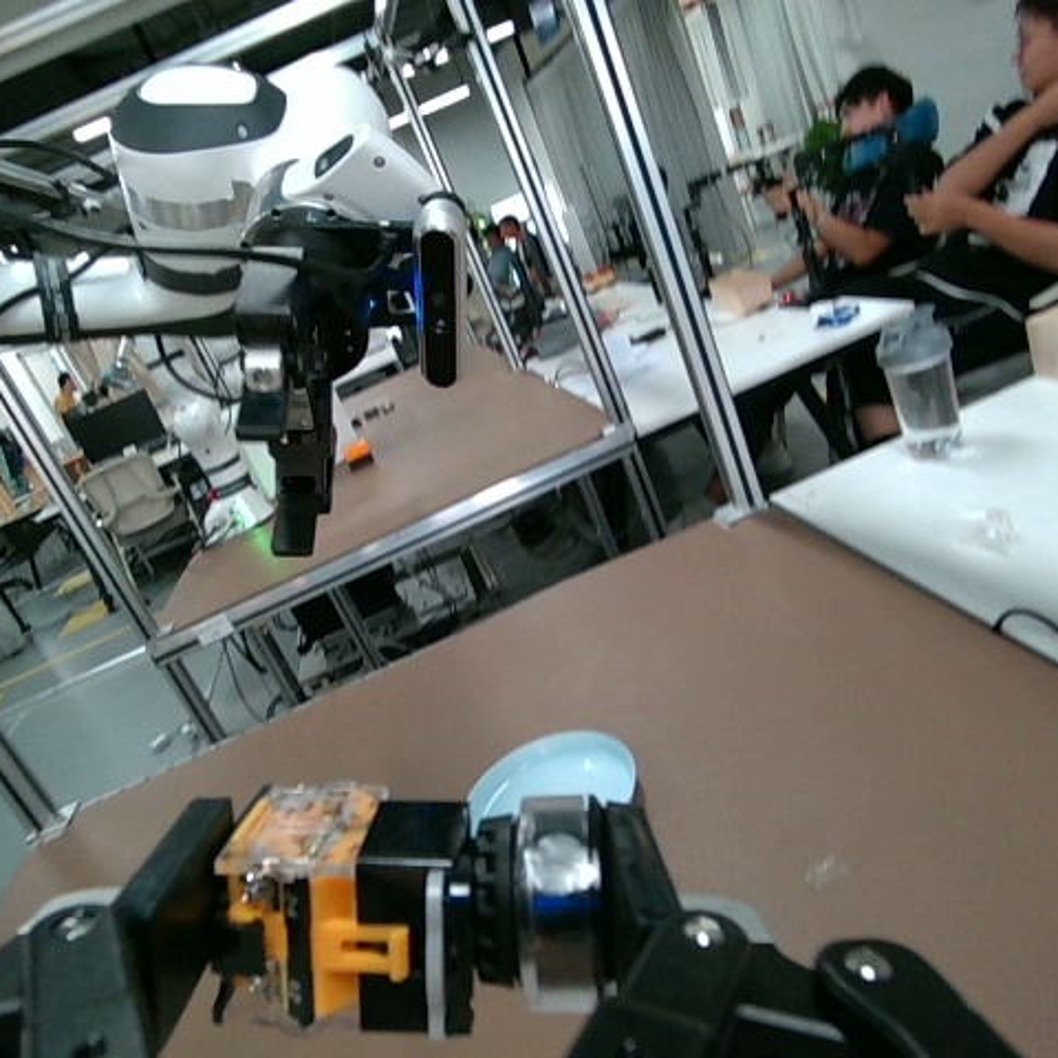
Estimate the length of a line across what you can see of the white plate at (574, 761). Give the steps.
True span ≈ 16.8 cm
Edge pixels: (473, 787), (634, 760)
Apparent span = √((634 - 473)² + (787 - 760)²) = 163 px
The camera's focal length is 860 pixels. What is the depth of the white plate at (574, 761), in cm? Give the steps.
Distance from the camera = focal length × true span / apparent span = 860 × 16.8 / 163 = 88.6 cm
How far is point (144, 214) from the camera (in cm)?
52.3
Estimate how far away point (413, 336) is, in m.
0.508
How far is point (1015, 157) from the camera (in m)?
2.156
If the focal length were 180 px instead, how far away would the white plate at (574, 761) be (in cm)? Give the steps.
Distance from the camera = focal length × true span / apparent span = 180 × 16.8 / 163 = 18.6 cm
